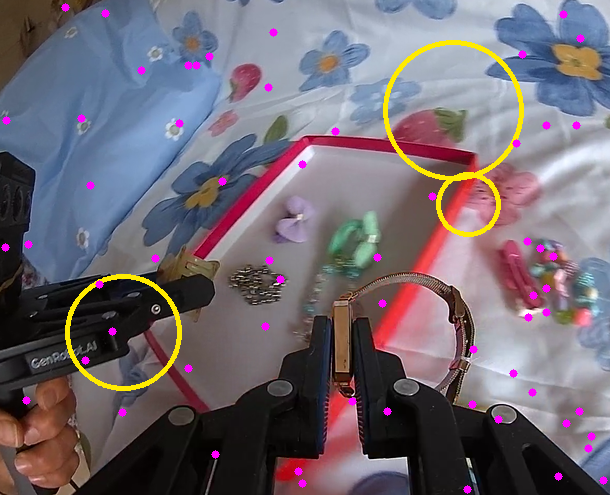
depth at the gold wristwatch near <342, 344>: 11.0 cm
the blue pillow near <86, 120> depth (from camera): 66.0 cm
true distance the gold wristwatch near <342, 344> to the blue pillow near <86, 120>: 89.6 cm
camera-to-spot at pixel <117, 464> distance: 5.0 cm
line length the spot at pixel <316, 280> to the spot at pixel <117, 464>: 21.8 cm
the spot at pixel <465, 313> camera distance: 11.5 cm
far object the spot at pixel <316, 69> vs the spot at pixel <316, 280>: The spot at pixel <316, 69>
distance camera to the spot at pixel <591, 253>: 16.3 cm
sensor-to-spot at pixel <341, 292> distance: 24.0 cm
